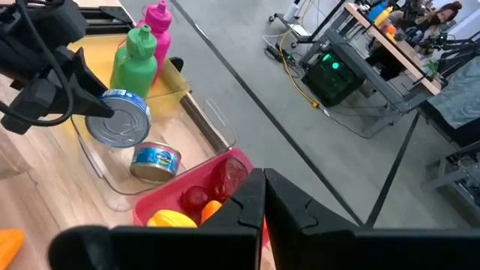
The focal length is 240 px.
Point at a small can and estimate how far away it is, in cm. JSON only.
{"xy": [155, 160], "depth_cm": 40.8}
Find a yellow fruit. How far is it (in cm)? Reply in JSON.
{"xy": [167, 217], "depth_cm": 39.4}
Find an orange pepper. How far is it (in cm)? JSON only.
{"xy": [12, 235], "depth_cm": 30.9}
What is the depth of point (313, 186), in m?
2.007
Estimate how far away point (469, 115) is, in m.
4.321
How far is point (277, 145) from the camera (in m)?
2.065
